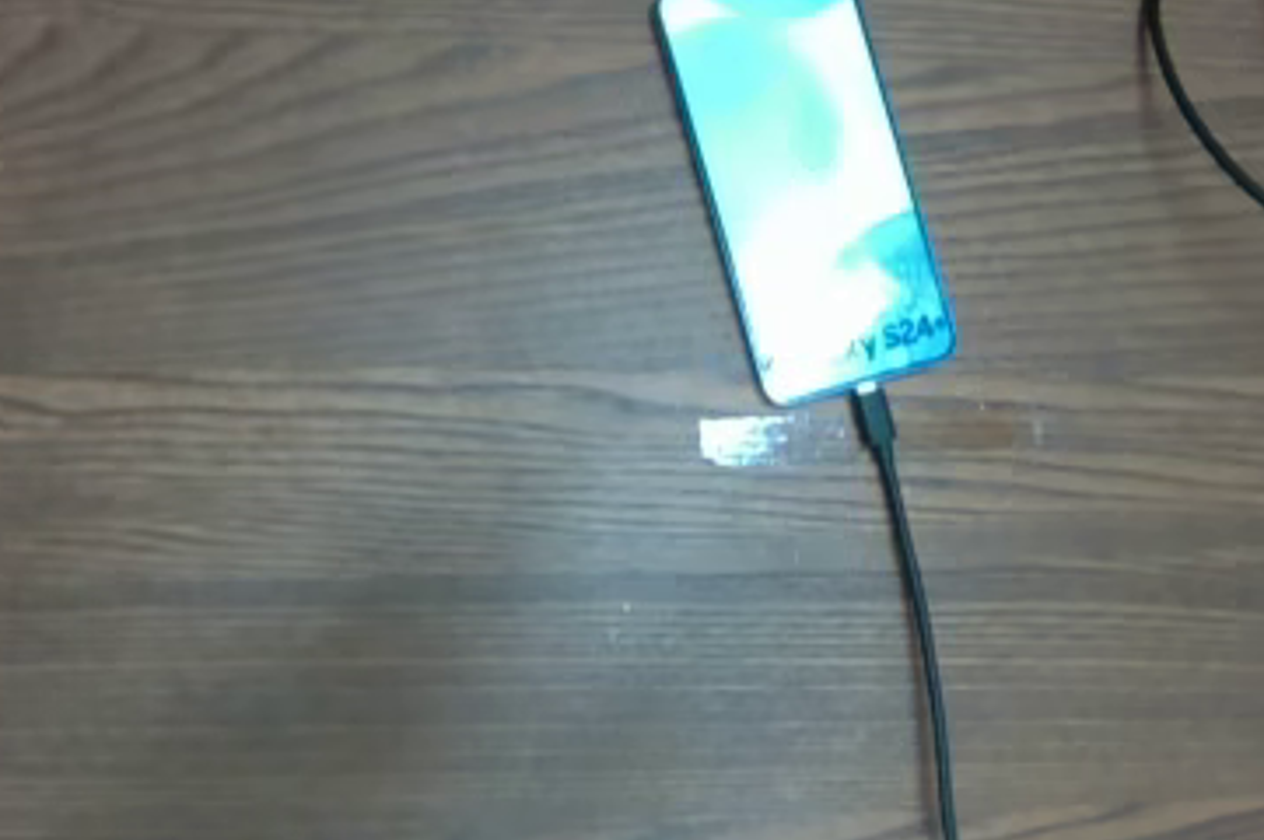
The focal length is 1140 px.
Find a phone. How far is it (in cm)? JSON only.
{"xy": [772, 64], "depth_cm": 41.3}
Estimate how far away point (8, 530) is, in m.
0.380
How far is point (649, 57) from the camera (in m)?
0.415
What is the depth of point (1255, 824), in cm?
44.1
